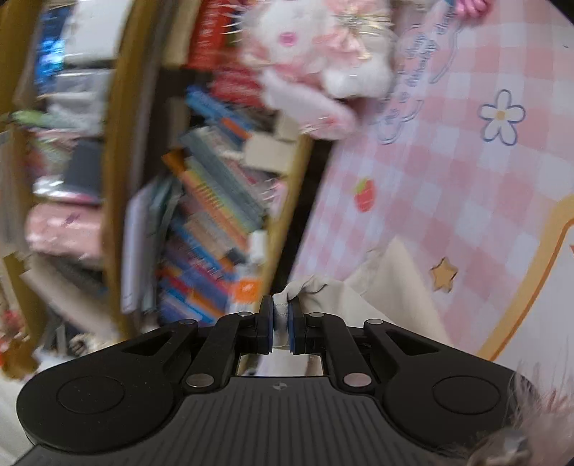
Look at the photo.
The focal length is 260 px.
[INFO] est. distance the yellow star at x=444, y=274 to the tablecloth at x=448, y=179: 0.074 m.
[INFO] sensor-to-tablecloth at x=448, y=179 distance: 0.176 m.
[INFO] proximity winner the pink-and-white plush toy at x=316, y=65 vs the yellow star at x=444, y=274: The yellow star.
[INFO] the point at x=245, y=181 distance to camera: 0.459 m.
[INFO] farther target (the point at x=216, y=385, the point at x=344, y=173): The point at x=344, y=173.
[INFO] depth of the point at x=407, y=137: 0.223 m.
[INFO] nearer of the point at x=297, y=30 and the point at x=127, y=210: The point at x=297, y=30.
